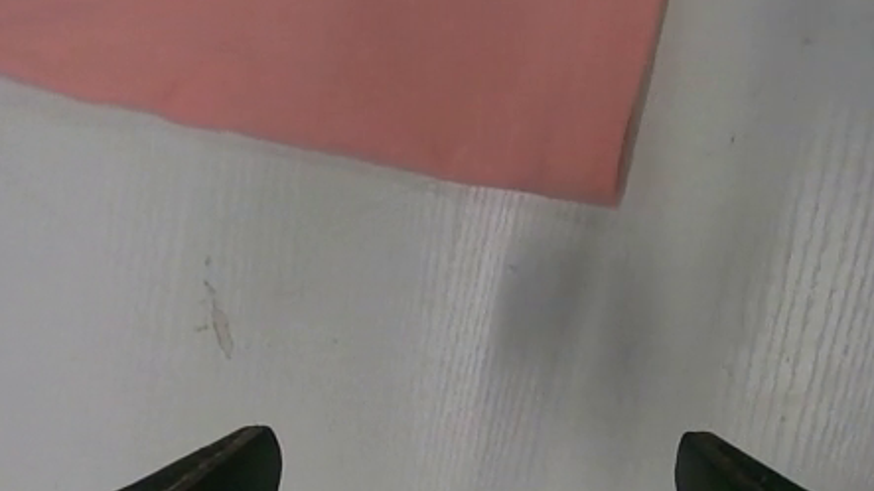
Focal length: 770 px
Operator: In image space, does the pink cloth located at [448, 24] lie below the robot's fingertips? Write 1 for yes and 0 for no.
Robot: 0
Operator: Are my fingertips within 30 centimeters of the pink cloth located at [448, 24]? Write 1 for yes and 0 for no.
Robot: 1
